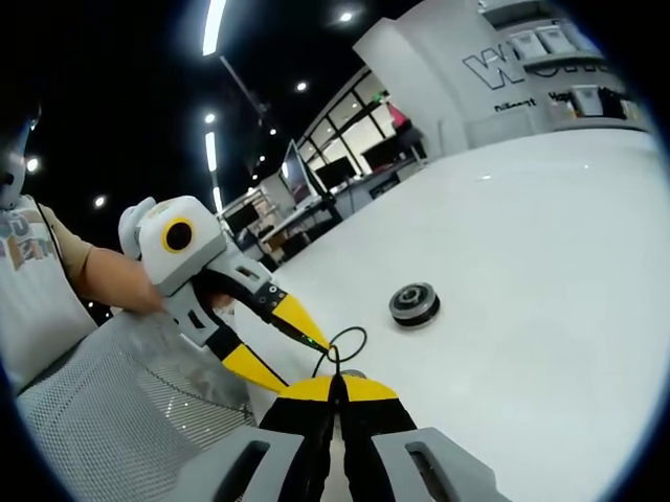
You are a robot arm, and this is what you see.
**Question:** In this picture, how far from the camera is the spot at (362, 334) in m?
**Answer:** About 0.20 m

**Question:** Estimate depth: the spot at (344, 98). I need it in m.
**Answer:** About 2.91 m

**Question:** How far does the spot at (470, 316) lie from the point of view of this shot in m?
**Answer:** About 0.15 m

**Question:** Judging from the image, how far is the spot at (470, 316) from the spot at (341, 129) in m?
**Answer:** About 4.17 m

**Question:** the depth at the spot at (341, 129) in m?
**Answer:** About 3.46 m

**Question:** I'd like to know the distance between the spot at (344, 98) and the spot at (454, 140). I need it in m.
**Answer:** About 2.36 m

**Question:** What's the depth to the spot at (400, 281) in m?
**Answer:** About 0.25 m

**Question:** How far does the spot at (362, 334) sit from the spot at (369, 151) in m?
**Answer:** About 3.40 m

